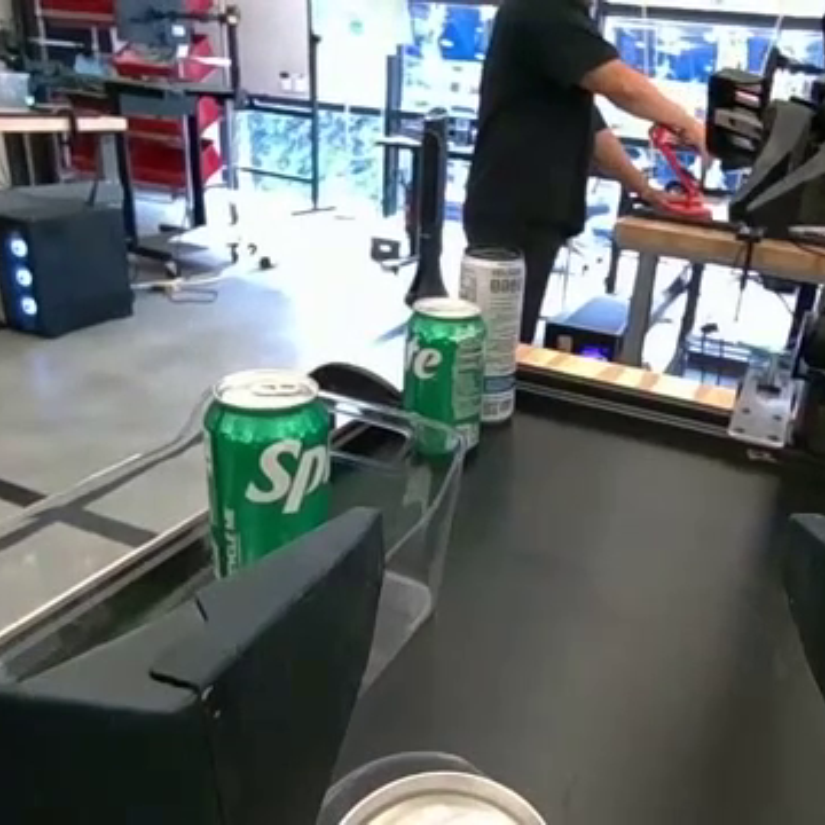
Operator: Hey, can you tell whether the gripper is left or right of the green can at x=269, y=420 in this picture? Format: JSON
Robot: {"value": "right"}
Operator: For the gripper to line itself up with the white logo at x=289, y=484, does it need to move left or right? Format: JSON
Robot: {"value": "left"}
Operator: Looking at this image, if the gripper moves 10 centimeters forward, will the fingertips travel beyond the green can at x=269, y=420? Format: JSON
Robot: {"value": false}
